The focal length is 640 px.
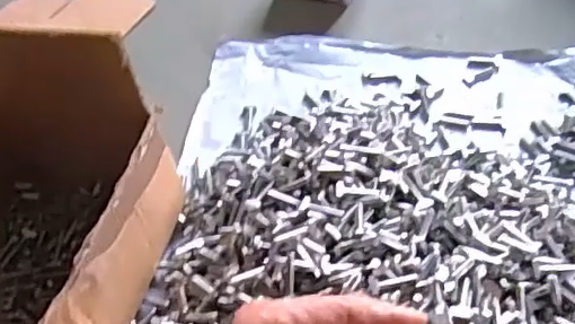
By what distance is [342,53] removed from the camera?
107.3 cm

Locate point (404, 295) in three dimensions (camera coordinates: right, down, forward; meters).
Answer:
(0.130, 0.143, 0.711)

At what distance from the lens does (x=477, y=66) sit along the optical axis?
3.434ft

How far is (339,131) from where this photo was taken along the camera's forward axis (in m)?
0.893

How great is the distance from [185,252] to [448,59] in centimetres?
53.7

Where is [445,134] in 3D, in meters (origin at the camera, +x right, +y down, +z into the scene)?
(0.243, -0.042, 0.958)

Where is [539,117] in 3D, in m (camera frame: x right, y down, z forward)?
(0.390, -0.068, 0.958)

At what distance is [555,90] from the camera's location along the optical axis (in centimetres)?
99.8

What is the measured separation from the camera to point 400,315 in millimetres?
292

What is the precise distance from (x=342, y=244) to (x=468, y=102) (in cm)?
37.5

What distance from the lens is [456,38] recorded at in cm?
109.5

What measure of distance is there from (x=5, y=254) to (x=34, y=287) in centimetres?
6.1

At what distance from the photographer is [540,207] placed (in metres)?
0.827

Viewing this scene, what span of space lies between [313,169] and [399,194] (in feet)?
0.373

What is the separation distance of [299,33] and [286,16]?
0.083m

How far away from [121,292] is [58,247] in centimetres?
15.0

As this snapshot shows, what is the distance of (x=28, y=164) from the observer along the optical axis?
0.887 m

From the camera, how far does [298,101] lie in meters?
1.034
